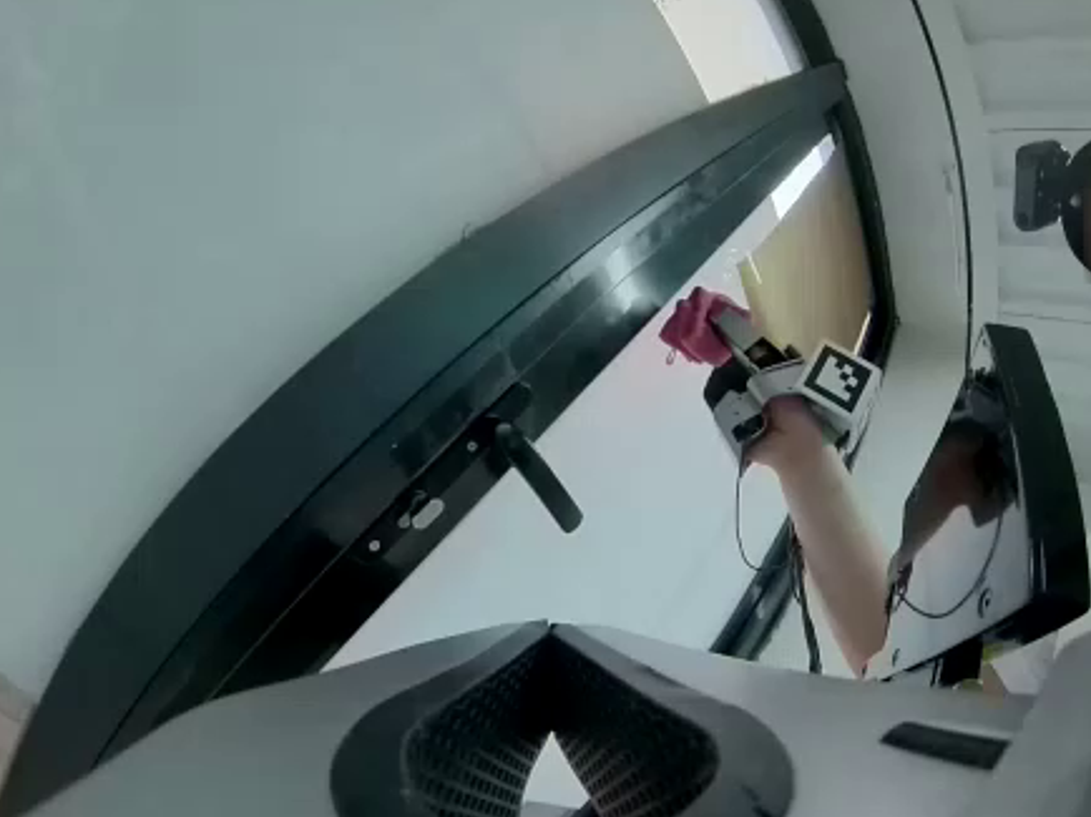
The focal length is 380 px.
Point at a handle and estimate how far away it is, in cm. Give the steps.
Pixel: (519, 451)
Edge pixels: (499, 426), (577, 524)
Apparent size = √((577 - 499)² + (524 - 426)²) = 125 px
Physical size ≈ 9.1 cm
Depth = focal length × physical size / apparent size = 380 × 9.1 / 125 = 27.7 cm
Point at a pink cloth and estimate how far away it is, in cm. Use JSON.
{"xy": [692, 335], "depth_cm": 39.9}
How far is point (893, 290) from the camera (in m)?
0.790
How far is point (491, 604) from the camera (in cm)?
32.3
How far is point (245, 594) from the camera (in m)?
0.167
